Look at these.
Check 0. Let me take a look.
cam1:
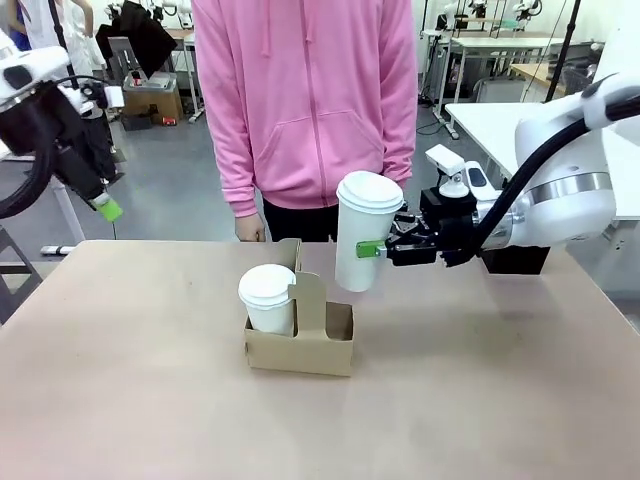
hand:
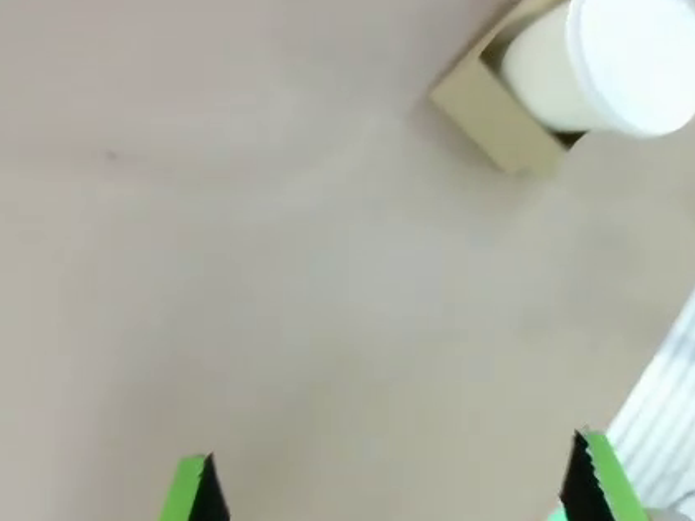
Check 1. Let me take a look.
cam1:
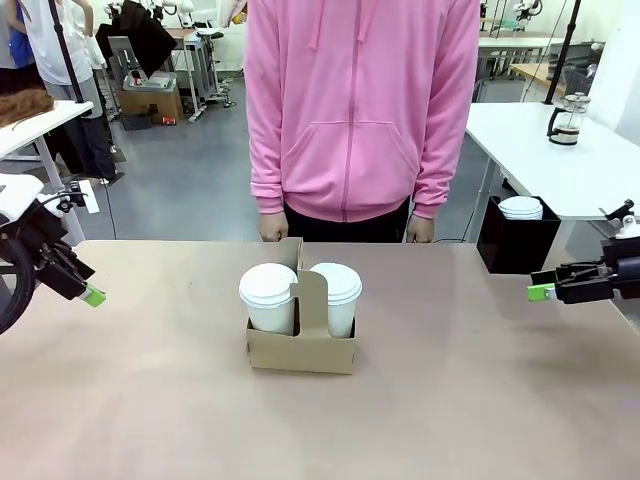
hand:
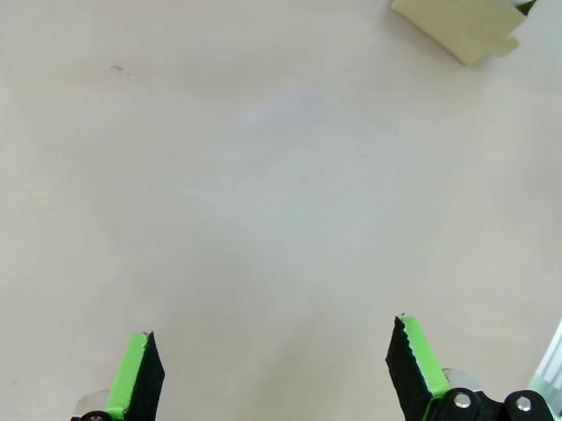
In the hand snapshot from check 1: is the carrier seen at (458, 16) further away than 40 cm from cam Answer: No.
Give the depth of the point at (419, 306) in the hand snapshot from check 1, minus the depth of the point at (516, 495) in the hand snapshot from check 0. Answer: -15 cm.
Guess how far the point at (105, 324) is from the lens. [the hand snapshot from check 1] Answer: 26 cm.
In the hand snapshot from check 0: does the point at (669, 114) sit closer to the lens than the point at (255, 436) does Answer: Yes.
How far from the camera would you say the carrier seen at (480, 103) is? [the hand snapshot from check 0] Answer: 38 cm.
